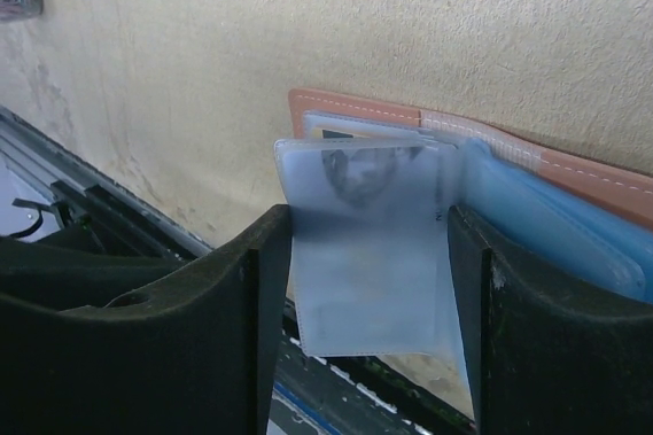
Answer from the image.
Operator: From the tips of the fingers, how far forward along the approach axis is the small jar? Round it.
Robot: In the pointing direction, the distance still to close between the jaws and the small jar is 0.19 metres.
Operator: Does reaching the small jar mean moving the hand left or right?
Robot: In the photo, the small jar is found to the left of the gripper.
